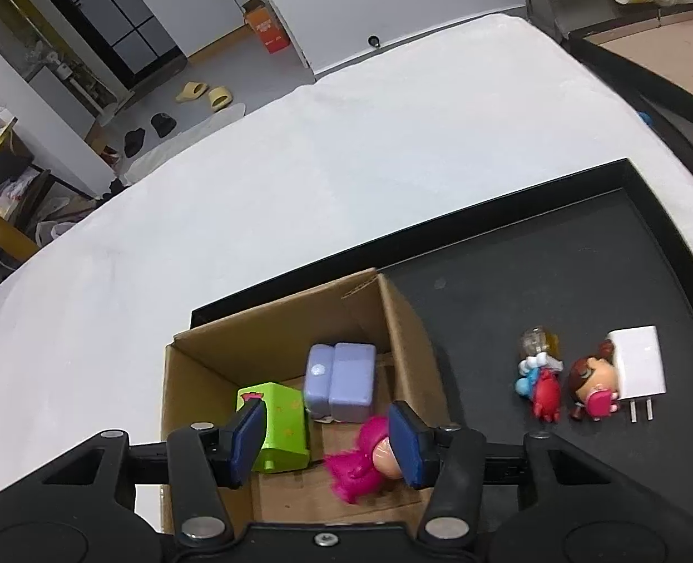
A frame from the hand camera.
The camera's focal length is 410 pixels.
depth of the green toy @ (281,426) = 232 millimeters
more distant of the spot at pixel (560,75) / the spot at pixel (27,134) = The spot at pixel (27,134)
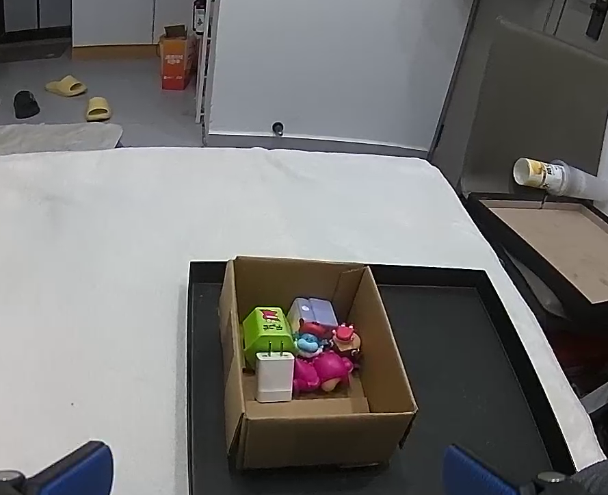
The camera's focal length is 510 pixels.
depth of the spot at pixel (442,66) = 1751 millimeters
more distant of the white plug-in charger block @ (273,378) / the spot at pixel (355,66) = The spot at pixel (355,66)
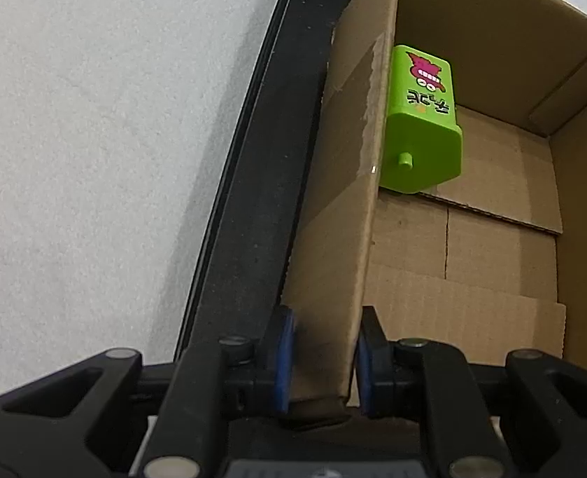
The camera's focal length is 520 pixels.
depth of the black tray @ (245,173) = 231 millimeters
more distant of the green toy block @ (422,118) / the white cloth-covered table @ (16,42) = The white cloth-covered table
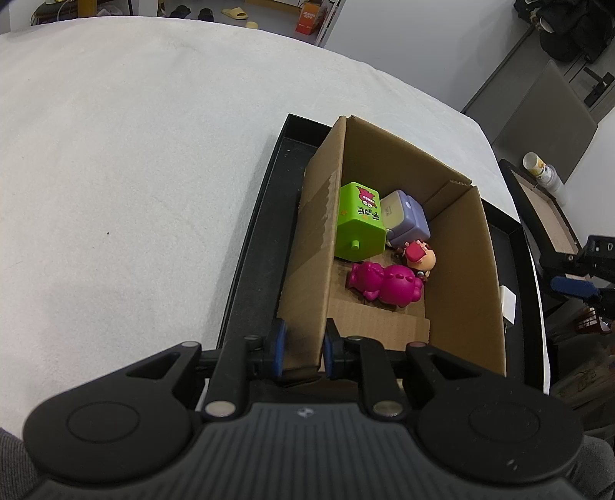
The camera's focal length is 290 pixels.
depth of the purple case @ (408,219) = 232 millimeters
